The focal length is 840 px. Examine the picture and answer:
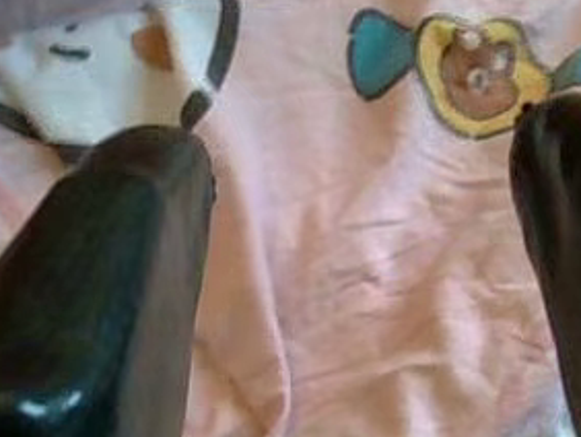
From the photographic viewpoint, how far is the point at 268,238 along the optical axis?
0.36m

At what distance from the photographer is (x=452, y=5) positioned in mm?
425

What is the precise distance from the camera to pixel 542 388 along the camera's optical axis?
31.2 centimetres

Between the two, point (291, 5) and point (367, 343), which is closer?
point (367, 343)

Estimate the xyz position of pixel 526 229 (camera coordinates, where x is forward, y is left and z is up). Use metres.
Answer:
(0.096, -0.028, -0.001)

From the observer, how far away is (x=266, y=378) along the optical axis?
0.33 meters

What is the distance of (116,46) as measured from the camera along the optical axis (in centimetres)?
38.2

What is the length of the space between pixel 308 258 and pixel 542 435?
12.3 centimetres

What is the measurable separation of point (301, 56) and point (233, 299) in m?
0.13

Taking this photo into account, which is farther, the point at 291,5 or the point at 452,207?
the point at 291,5

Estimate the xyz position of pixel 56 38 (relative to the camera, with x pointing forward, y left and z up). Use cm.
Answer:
(37.9, 10.4, 7.9)

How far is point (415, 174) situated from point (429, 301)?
69 millimetres

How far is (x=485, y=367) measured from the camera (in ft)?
1.03

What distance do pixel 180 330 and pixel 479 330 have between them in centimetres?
25.9

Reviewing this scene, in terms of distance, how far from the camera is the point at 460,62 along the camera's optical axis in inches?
16.06

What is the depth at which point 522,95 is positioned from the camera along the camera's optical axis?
399mm

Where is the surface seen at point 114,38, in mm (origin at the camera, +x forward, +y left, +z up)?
(384, 80, 81)

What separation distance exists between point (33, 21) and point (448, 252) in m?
0.22

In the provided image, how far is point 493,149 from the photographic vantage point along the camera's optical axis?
381 millimetres

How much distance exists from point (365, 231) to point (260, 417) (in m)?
0.09
